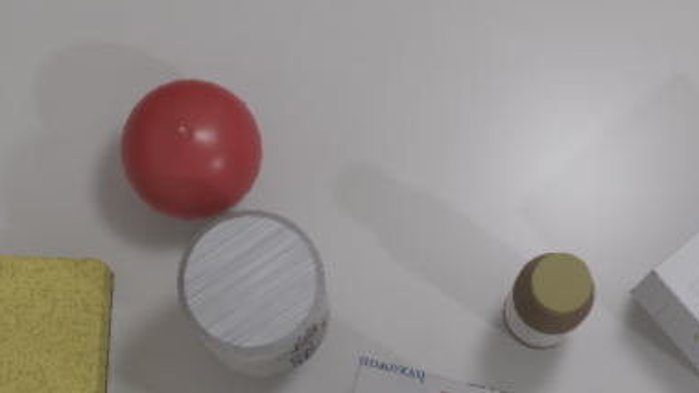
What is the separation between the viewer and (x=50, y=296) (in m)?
0.893

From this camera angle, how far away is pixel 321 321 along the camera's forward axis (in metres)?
0.864

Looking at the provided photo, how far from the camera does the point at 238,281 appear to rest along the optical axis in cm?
82.0

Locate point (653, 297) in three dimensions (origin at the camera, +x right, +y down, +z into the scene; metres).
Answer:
(0.166, 0.055, 0.890)

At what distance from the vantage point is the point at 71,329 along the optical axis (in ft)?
2.916

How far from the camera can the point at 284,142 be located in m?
0.948

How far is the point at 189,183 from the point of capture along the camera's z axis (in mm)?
877

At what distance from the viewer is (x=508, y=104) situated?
95.1 centimetres

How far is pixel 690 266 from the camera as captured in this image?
852 mm

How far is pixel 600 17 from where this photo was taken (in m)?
0.961
